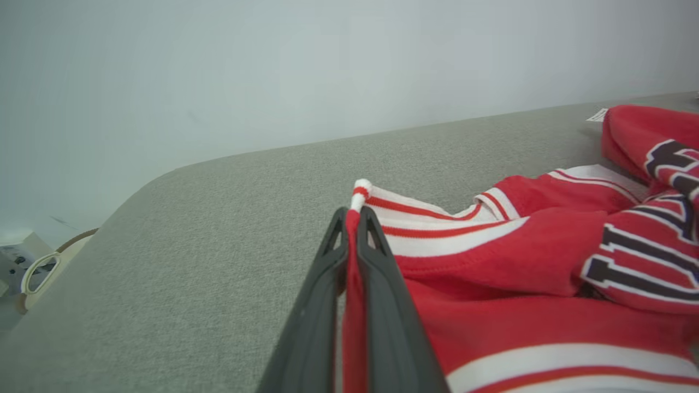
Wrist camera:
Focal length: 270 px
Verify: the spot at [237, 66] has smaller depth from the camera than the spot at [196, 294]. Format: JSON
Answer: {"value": false}
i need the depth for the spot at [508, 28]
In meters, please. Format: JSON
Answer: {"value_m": 0.449}
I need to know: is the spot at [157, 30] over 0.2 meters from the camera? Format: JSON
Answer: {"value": true}
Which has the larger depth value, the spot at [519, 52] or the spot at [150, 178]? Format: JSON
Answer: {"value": "spot at [150, 178]"}
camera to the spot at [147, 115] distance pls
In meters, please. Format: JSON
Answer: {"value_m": 0.476}
